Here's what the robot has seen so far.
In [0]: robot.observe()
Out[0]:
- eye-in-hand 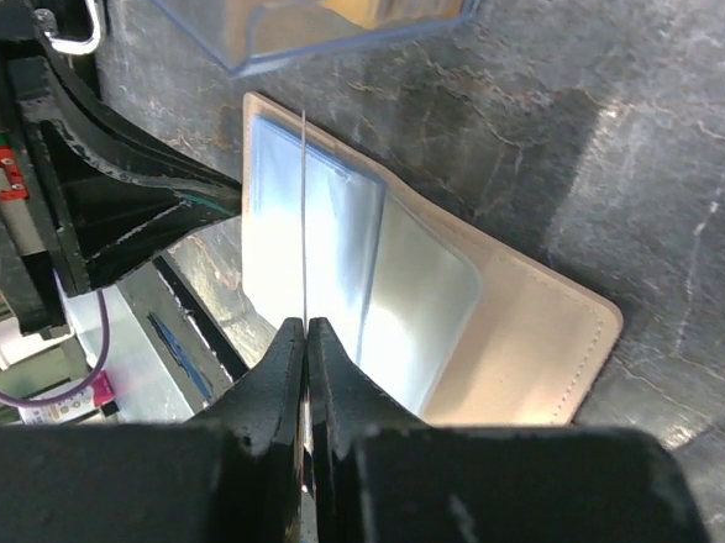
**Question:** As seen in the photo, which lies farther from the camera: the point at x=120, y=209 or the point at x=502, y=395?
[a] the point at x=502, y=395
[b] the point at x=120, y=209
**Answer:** [b] the point at x=120, y=209

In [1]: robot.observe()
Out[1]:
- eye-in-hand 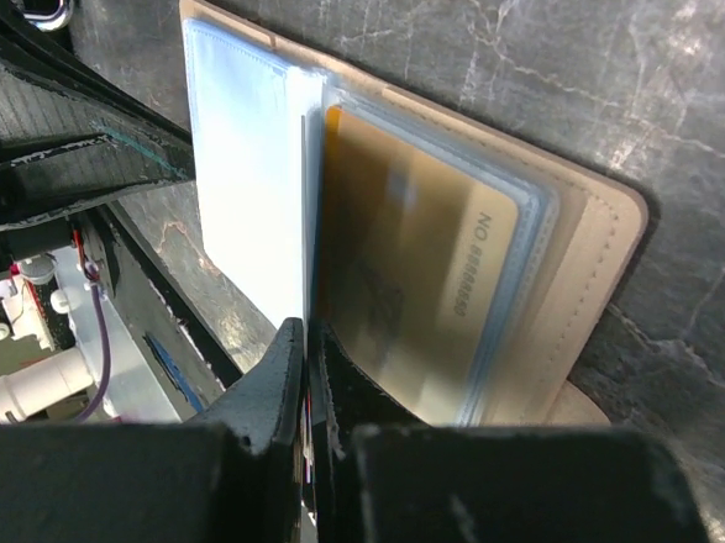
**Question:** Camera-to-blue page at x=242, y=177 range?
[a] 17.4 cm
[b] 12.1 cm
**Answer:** [a] 17.4 cm

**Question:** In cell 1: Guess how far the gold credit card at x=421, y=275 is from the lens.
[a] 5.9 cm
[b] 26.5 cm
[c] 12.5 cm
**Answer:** [c] 12.5 cm

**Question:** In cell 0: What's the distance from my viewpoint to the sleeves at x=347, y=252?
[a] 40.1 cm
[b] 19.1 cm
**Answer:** [b] 19.1 cm

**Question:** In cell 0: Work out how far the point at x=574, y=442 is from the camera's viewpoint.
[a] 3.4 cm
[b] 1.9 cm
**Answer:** [a] 3.4 cm

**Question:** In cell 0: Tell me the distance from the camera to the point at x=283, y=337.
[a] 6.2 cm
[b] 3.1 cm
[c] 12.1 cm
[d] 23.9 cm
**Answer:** [c] 12.1 cm

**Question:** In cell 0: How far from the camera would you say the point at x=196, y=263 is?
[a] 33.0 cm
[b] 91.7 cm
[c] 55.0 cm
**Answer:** [a] 33.0 cm

